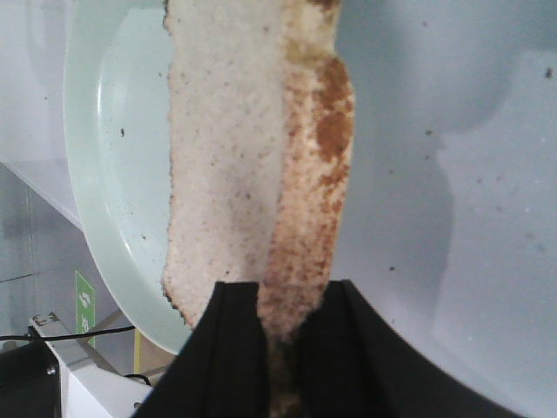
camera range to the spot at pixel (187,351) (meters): 0.085
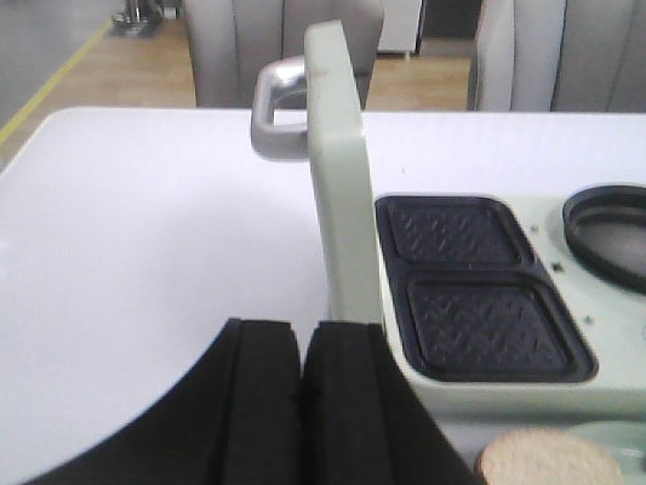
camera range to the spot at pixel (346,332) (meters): 0.109
